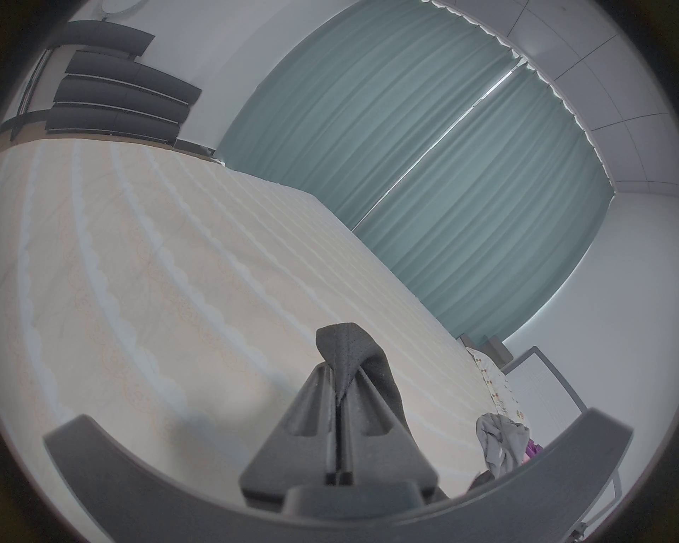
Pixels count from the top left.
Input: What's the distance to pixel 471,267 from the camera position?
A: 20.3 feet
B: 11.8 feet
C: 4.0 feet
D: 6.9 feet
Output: C
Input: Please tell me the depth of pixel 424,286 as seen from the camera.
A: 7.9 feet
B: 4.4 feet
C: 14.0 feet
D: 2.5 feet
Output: B
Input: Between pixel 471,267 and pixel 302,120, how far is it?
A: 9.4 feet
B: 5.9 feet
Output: B
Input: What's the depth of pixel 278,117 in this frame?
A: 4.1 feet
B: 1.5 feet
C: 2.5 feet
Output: A
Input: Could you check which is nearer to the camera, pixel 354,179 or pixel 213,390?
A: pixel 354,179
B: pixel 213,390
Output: B
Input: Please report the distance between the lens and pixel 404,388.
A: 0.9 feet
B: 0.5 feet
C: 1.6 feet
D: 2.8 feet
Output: A
